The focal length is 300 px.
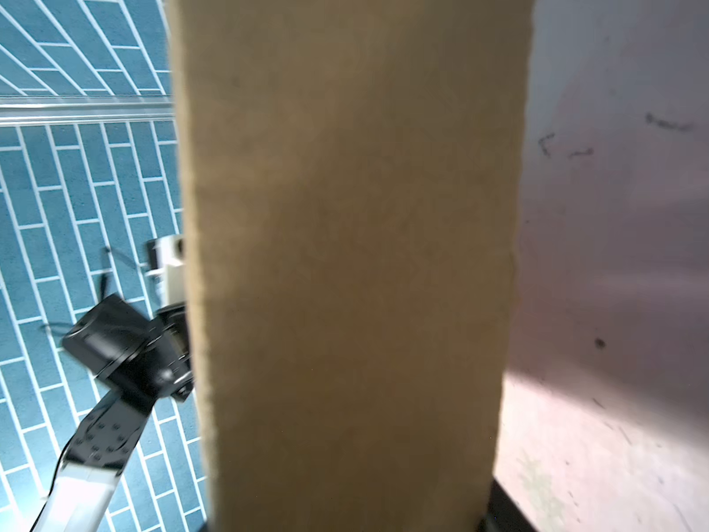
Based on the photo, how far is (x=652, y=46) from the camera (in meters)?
0.07

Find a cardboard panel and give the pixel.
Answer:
(351, 231)

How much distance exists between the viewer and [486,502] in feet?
0.20

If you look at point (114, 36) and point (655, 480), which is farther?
point (114, 36)

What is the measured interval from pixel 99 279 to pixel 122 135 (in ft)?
0.88

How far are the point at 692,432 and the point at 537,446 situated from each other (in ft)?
0.19

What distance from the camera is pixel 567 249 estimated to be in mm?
100

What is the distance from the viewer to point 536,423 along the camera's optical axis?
12.4cm

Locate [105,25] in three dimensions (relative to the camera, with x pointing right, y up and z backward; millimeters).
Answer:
(-326, 295, -414)

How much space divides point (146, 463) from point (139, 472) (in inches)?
0.80

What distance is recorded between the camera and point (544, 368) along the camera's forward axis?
0.381 ft

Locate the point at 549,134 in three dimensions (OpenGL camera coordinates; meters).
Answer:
(0.065, 0.041, -0.100)

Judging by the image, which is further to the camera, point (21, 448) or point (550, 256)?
point (21, 448)

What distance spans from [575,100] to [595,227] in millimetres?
36

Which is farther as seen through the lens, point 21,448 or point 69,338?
point 21,448

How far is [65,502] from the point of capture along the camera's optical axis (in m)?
0.31

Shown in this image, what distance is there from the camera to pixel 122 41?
0.45m

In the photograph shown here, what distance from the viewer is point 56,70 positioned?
0.48m
